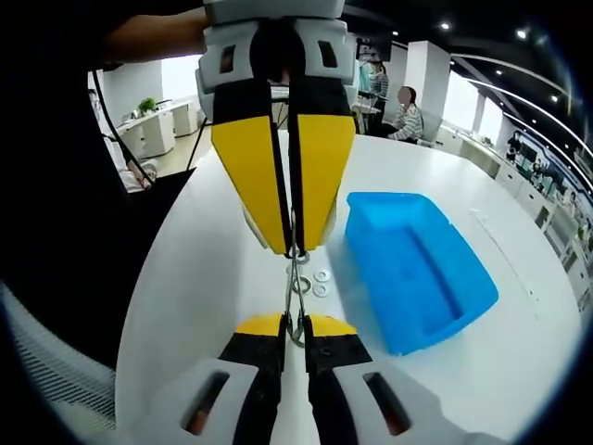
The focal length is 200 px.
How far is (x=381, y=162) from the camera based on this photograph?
427 millimetres

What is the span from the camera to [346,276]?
18.7cm

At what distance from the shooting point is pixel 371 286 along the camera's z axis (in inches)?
6.48

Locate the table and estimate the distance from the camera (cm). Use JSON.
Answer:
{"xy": [203, 278], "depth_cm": 17.3}

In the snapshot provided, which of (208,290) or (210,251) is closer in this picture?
(208,290)

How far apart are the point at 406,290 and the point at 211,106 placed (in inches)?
8.42

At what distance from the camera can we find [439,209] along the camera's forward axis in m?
0.194

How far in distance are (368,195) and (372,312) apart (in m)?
0.124

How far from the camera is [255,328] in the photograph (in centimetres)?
8.4

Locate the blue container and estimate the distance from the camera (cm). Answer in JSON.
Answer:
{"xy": [417, 269], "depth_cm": 19.0}

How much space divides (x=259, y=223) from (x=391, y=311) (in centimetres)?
12.6

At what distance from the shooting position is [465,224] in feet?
0.870

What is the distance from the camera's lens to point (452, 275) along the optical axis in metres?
0.166

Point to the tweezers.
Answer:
(301, 303)

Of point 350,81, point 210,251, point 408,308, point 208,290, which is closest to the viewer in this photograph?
point 350,81

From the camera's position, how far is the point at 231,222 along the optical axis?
0.239 meters

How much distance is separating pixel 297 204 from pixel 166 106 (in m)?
4.413

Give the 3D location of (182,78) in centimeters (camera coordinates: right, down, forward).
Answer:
(-242.8, -312.5, 267.8)

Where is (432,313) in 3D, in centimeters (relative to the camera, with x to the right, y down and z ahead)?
(13.5, 8.7, 14.7)

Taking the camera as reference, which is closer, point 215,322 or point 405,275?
point 215,322
